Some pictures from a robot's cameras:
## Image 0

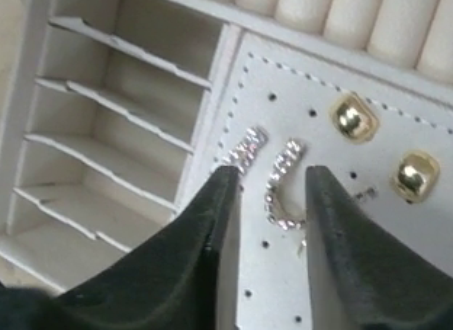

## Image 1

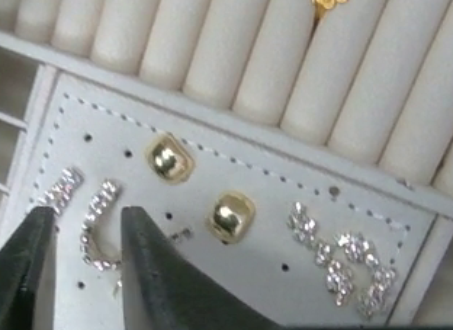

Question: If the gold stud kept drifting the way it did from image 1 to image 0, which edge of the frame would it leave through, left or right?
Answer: right

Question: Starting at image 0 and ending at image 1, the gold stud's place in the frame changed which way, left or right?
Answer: left

